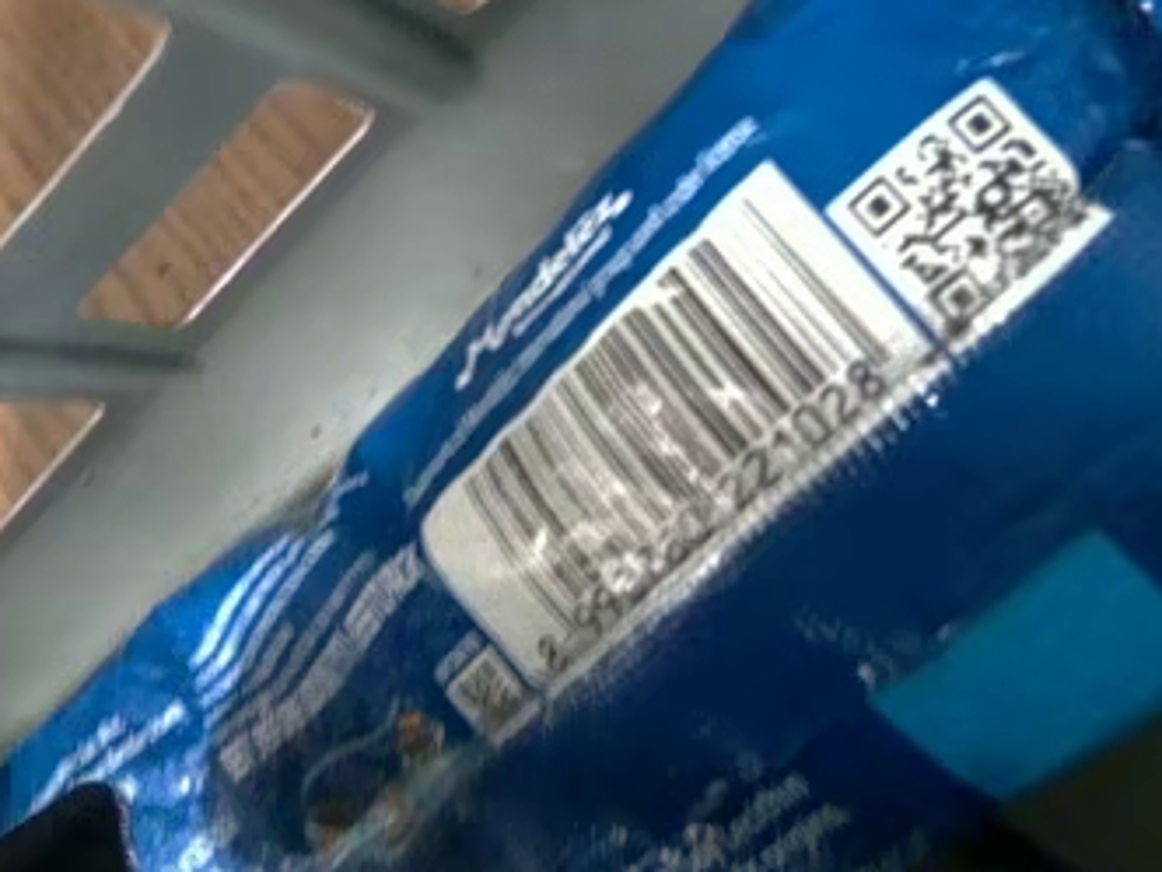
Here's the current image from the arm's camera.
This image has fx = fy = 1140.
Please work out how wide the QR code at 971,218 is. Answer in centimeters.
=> 1.2 centimeters
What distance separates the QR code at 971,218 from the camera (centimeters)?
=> 6.7 centimeters
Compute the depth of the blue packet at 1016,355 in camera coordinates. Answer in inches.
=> 2.6 inches
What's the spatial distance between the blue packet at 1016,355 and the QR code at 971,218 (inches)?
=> 0.3 inches
